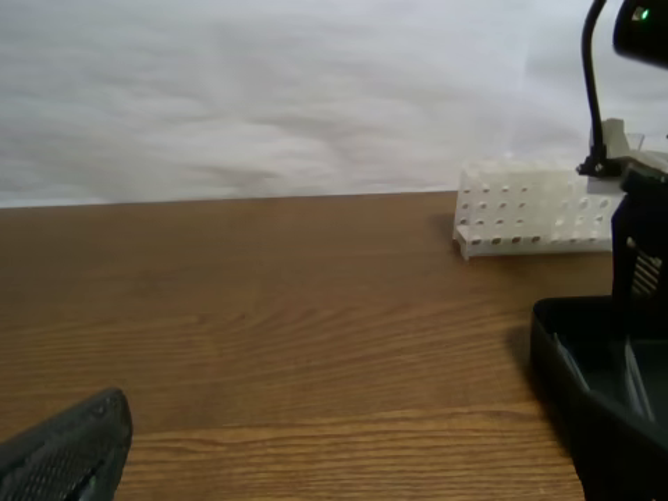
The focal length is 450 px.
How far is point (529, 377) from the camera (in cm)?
33.6
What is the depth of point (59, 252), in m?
0.503
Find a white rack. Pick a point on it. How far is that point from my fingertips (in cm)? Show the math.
Where the fingertips would meet: pixel (347, 418), depth ≈ 9.6 cm
White rack: pixel (522, 210), depth ≈ 47.1 cm
Forward = object depth − fingertip depth = 47.1 − 9.6 = 37.5 cm
Right of the fingertips ≈ 18.4 cm
Down from the fingertips ≈ -7.8 cm
Total distance = √(forward² + right² + down²) = √(37.5² + 18.4² + (-7.8)²) = 42.5 cm
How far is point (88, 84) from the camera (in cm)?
53.3
